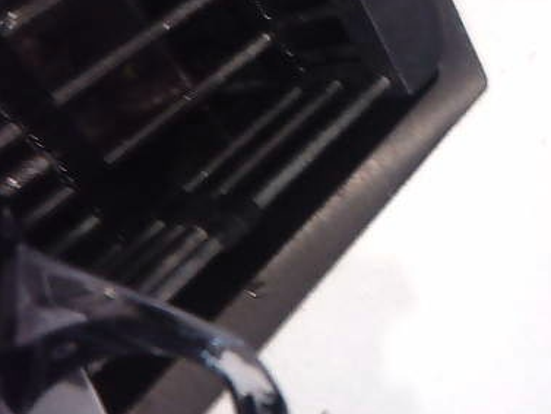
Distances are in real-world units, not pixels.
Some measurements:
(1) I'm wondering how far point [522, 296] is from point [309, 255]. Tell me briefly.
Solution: roughly 0.153 meters
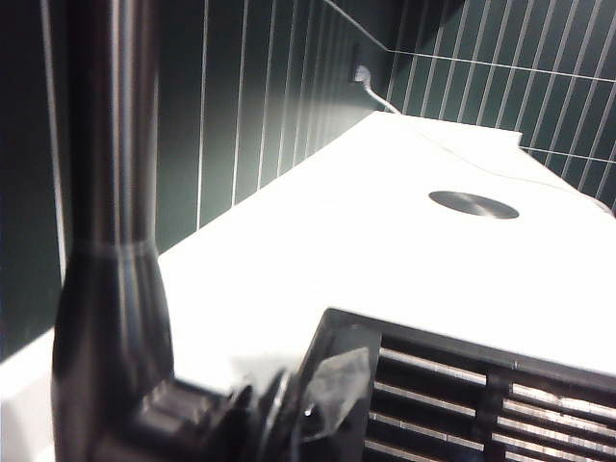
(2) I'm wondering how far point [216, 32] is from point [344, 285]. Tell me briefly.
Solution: roughly 0.260 meters
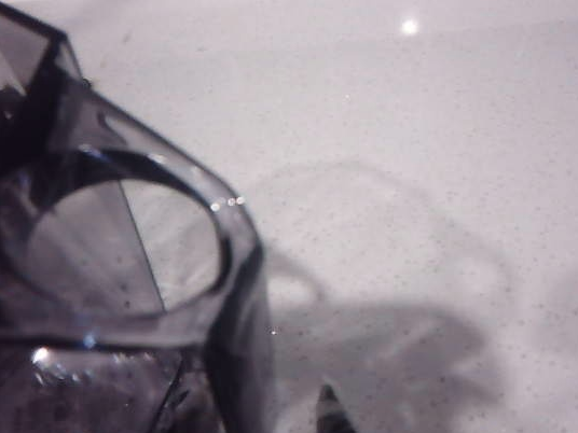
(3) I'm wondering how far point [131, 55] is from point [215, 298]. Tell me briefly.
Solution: roughly 0.171 meters
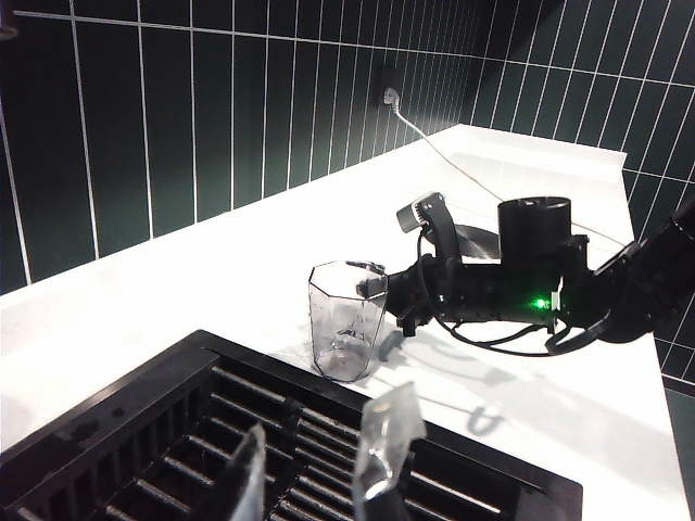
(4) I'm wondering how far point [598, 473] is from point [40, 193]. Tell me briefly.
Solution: roughly 0.567 meters
